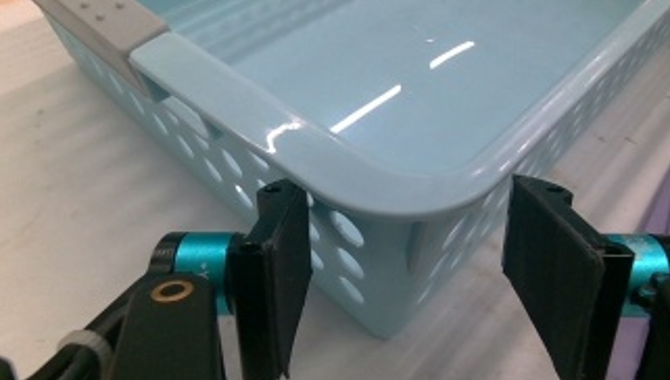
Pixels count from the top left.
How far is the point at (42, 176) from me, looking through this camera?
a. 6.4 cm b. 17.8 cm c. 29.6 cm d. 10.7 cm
b
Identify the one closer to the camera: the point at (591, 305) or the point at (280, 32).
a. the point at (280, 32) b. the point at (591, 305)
b
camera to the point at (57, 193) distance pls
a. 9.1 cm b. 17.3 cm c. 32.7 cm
b
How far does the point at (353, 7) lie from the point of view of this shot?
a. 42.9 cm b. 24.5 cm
b
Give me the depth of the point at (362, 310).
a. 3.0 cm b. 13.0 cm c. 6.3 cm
b
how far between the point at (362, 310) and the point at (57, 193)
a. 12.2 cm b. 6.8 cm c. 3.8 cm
a
